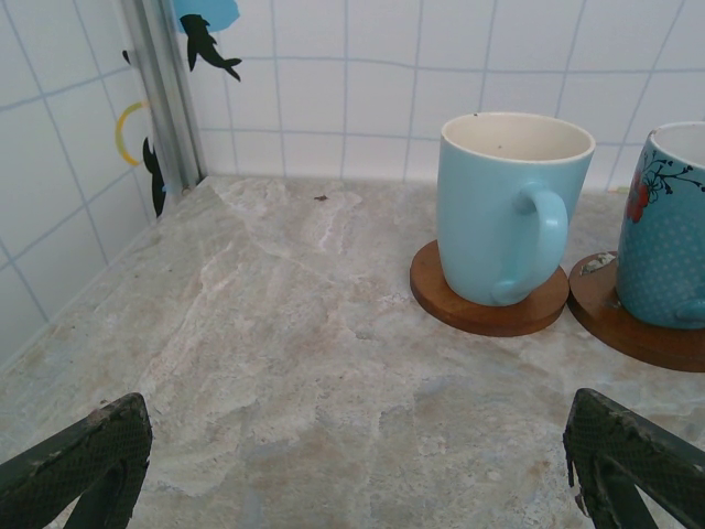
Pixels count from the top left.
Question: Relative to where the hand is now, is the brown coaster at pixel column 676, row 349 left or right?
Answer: right

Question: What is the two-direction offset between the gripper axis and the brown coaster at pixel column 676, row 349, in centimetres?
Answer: 18.7 right and 8.4 down

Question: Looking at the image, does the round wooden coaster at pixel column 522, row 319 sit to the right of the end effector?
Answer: yes

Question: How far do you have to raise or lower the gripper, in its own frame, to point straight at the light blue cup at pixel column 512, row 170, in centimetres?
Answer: 1.8 up

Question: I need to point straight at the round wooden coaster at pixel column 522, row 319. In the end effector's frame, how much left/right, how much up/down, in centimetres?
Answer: 10.6 right and 8.2 down

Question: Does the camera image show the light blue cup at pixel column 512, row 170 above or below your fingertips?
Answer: above

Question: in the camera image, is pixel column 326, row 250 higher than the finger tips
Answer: yes

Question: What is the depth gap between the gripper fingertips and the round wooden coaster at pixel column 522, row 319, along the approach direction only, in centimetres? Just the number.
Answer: 15.7

